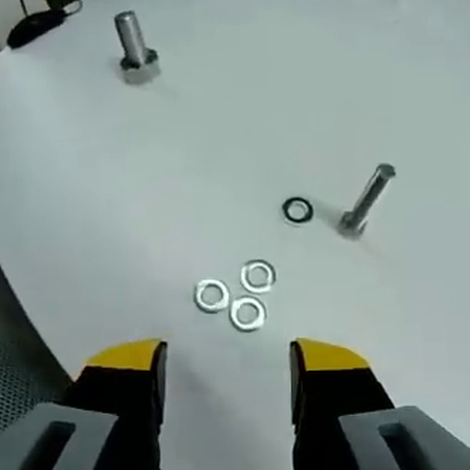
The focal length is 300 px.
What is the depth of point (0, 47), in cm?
138.9
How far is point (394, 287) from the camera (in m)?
0.147
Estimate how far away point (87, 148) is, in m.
0.222
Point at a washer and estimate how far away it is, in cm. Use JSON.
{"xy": [240, 303], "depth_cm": 15.5}
